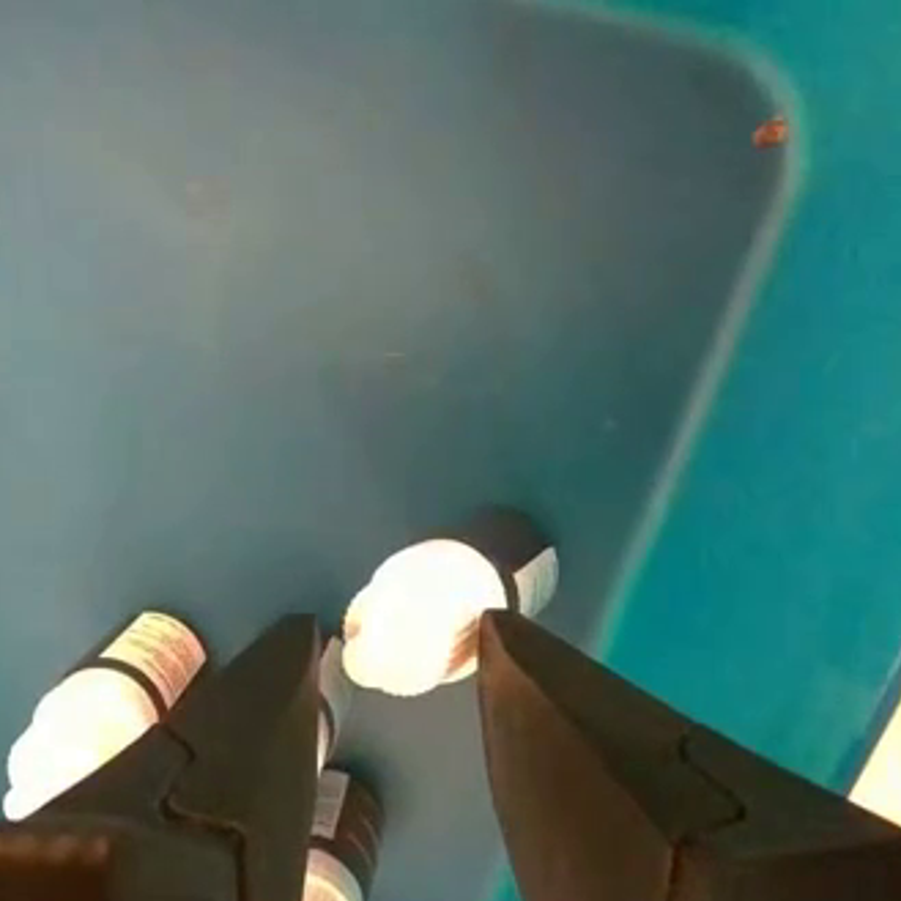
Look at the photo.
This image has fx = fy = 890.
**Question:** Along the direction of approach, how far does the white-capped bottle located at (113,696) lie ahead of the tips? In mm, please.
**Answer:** The white-capped bottle located at (113,696): 14 mm.

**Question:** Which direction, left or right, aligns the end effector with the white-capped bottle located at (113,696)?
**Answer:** For the white-capped bottle located at (113,696), it's left.

